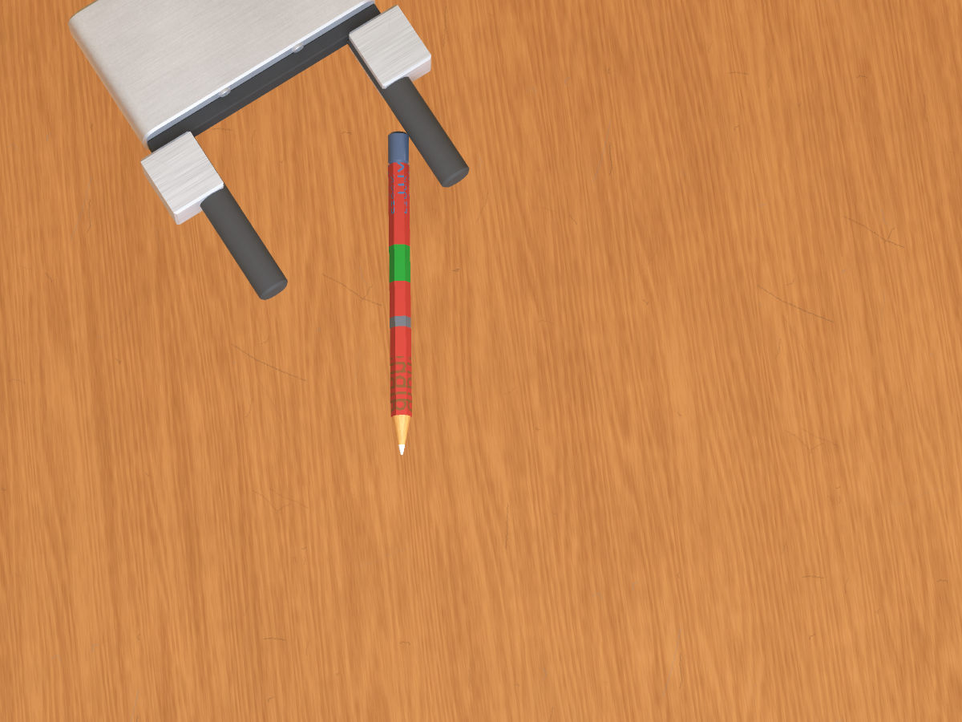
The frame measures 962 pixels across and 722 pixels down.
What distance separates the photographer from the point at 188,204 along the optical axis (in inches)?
52.33

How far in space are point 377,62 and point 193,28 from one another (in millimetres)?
74

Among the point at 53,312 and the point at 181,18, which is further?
the point at 53,312

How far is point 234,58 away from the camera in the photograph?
1.338 m

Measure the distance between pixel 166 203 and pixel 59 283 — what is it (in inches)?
41.19

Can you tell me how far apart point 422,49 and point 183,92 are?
0.315 feet

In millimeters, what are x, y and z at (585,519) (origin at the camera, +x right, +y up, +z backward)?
(71, -108, -2322)

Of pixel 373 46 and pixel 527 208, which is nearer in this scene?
pixel 373 46

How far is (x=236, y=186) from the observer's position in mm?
2386

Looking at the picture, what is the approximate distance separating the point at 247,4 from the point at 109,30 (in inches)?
2.18

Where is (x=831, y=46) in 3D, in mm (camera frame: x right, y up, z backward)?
(250, 224, -2419)

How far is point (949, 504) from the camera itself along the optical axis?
2.327 metres

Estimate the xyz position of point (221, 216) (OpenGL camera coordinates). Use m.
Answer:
(-0.102, 0.057, -1.331)

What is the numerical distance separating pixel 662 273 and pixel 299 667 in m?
0.374

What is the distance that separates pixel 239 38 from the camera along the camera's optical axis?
1340 millimetres

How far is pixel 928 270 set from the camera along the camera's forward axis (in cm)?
237.3

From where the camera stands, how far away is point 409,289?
4.369 feet

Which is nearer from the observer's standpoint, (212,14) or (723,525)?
(212,14)

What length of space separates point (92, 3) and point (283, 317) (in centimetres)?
102.4

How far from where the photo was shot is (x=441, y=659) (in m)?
2.294

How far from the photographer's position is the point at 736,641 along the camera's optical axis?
229.9cm
